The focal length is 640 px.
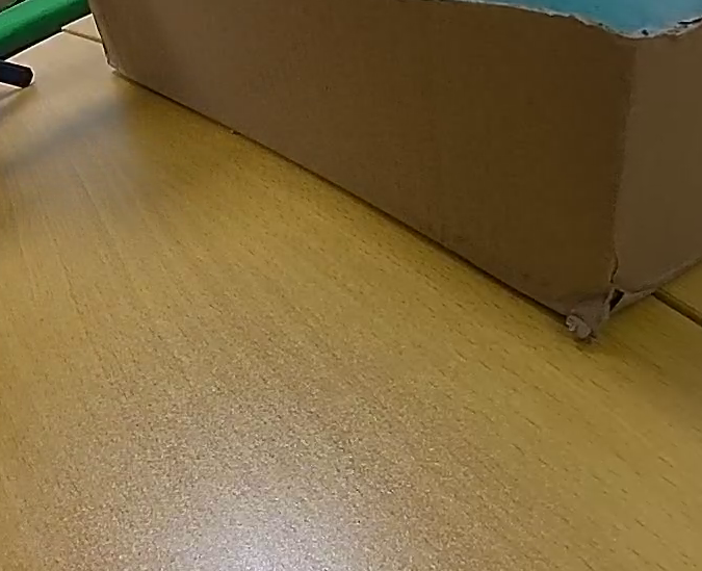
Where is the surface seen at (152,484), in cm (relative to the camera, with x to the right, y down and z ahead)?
(-4.9, 4.5, 14.4)

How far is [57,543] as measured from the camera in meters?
0.136

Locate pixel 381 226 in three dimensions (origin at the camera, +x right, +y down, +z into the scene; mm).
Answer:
(9, -20, 211)

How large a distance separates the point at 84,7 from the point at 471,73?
113.8 cm

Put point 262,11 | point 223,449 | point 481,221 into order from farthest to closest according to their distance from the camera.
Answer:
point 262,11, point 481,221, point 223,449

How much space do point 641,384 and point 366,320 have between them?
0.074m

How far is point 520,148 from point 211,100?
189mm

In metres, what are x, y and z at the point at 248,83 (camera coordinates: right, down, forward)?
(-0.043, -0.082, 0.249)

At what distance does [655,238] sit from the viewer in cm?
15.0

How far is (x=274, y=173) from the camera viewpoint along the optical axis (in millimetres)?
253

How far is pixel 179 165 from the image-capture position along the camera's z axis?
276 mm

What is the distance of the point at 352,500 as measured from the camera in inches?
5.18

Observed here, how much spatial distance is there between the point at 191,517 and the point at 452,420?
6.4 cm

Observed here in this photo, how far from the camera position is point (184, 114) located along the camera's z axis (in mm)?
327

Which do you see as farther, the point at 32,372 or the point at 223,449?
the point at 32,372

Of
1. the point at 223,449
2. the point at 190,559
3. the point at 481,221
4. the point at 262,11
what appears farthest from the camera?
the point at 262,11

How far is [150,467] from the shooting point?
149 millimetres

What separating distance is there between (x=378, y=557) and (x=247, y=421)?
5.1 cm

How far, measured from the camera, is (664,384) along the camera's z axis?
14.2cm

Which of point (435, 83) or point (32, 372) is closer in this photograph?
point (435, 83)

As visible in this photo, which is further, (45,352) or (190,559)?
(45,352)

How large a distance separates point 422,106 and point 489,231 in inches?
1.53

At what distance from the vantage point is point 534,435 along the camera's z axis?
137 mm
